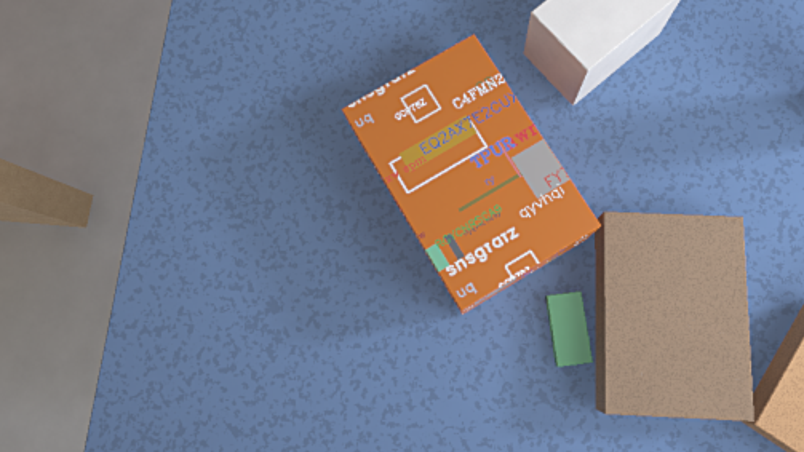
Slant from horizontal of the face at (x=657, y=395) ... 0 degrees
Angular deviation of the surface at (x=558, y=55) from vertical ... 0 degrees
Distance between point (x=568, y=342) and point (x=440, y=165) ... 0.191 meters
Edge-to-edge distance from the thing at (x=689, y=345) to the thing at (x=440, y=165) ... 0.009 meters
